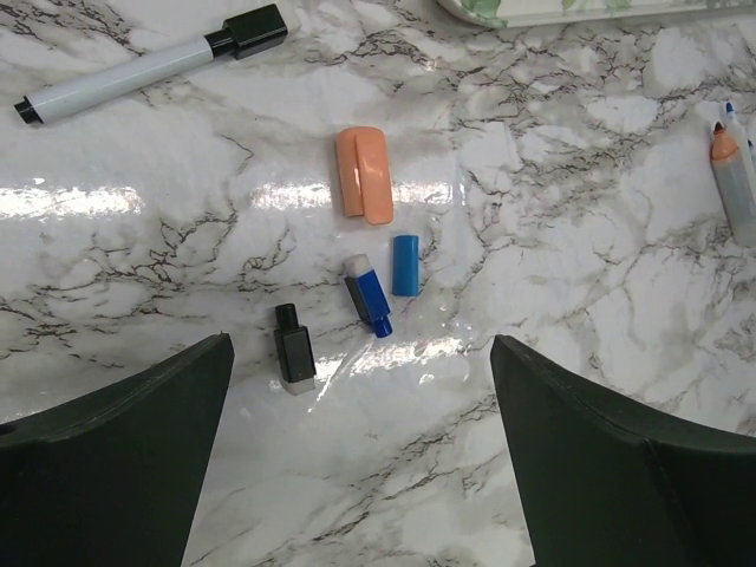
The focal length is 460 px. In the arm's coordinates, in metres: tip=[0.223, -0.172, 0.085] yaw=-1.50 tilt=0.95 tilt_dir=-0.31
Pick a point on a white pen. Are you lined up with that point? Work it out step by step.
White pen: at (124, 77)
Spot straight below the gripper: (302, 330)
Gap right in the picture ≈ -0.068 m
Gap up in the picture ≈ 0.099 m
Picture right, in the arm's axes = (cos(yaw), sin(yaw)) = (cos(-1.50), sin(-1.50)) = (0.071, -0.997)
Picture up, in the arm's axes = (-sin(yaw), cos(yaw)) = (0.997, 0.071)
Move = gap right * picture right + gap up * picture up = -0.068 * (0.071, -0.997) + 0.099 * (0.997, 0.071) = (0.094, 0.075) m
New position = tip + move = (0.223, -0.172) + (0.094, 0.075) = (0.317, -0.097) m
Distance to move = sqrt(0.094^2 + 0.075^2) = 0.120 m
Lined up (within 0.02 m)? 0.120 >= 0.02, so no
